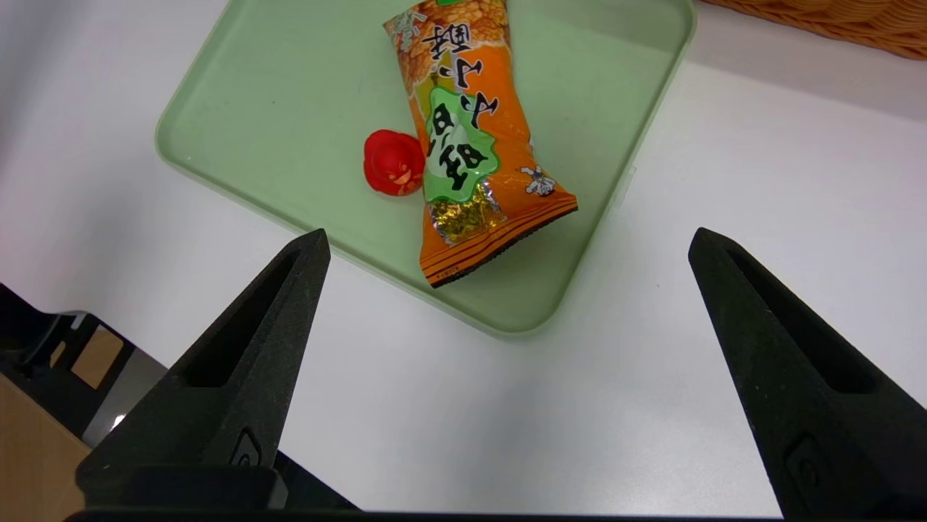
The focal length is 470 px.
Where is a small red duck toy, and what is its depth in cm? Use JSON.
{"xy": [392, 164], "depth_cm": 31.5}
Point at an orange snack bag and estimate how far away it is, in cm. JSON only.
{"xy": [463, 137], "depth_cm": 28.2}
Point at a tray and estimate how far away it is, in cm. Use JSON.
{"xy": [275, 109], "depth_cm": 39.4}
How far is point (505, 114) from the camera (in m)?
0.302
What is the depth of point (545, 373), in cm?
29.7
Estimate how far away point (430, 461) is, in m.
0.303
